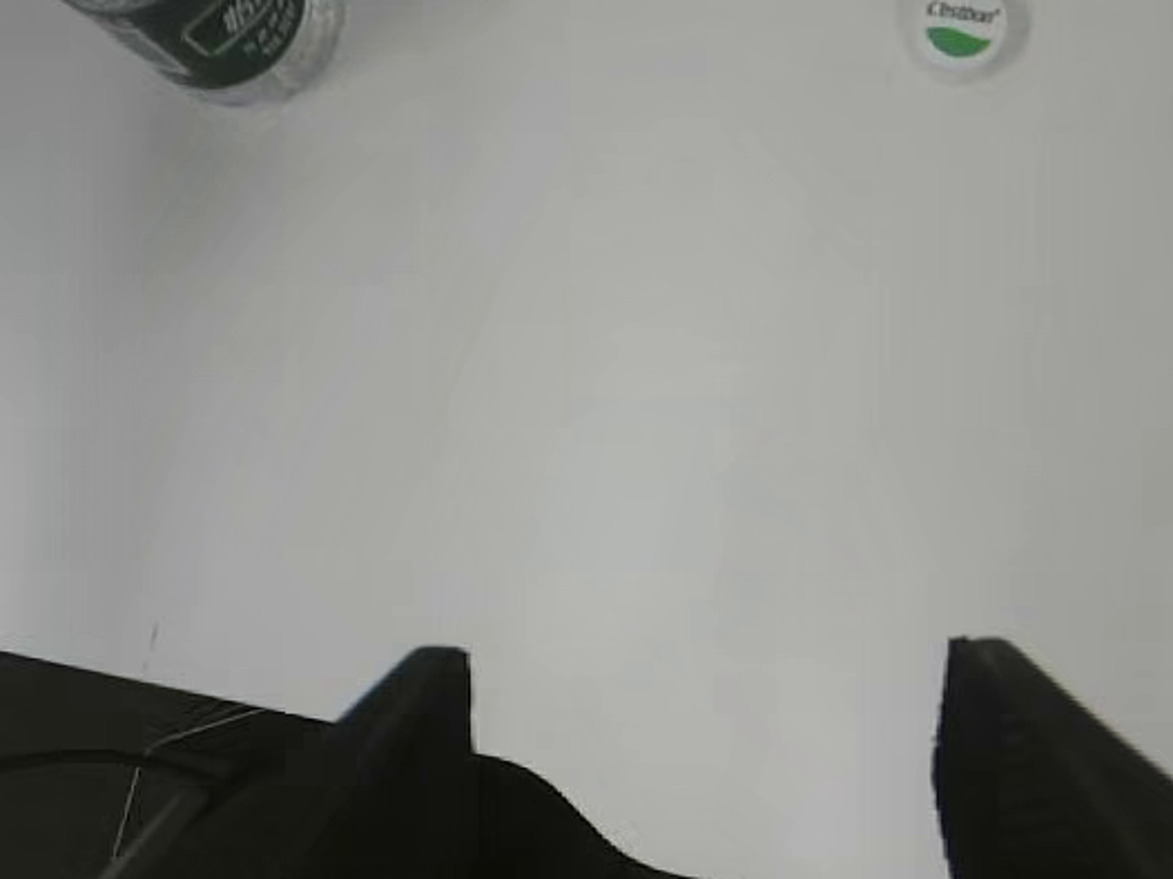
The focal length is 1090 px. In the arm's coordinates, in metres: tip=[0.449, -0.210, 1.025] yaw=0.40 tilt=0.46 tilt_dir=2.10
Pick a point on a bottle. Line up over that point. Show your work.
Bottle: pixel (230, 50)
Going straight down, the gripper lands at: (743, 586)
Gap right in the picture ≈ -0.174 m
Gap up in the picture ≈ 0.185 m
Picture right, in the arm's axes = (cos(yaw), sin(yaw)) = (cos(0.40), sin(0.40)) = (0.921, 0.389)
Picture up, in the arm's axes = (-sin(yaw), cos(yaw)) = (-0.389, 0.921)
Move = gap right × picture right + gap up × picture up = -0.174 × (0.921, 0.389) + 0.185 × (-0.389, 0.921) = (-0.232, 0.103) m
New position = tip + move = (0.449, -0.210) + (-0.232, 0.103) = (0.217, -0.107) m
Distance to move = √((-0.232)² + 0.103²) = 0.254 m
Lined up before moving (within 0.02 m)? 0.254 ≥ 0.02, so no
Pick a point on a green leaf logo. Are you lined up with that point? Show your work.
Green leaf logo: pixel (953, 43)
Going straight down, the gripper lands at: (743, 586)
Gap right in the picture ≈ 0.074 m
Gap up in the picture ≈ 0.189 m
Picture right, in the arm's axes = (cos(yaw), sin(yaw)) = (cos(0.40), sin(0.40)) = (0.921, 0.389)
Picture up, in the arm's axes = (-sin(yaw), cos(yaw)) = (-0.389, 0.921)
Move = gap right × picture right + gap up × picture up = 0.074 × (0.921, 0.389) + 0.189 × (-0.389, 0.921) = (-0.005, 0.203) m
New position = tip + move = (0.449, -0.210) + (-0.005, 0.203) = (0.444, -0.007) m
Distance to move = √((-0.005)² + 0.203²) = 0.203 m
Lined up (within 0.02 m)? 0.203 ≥ 0.02, so no
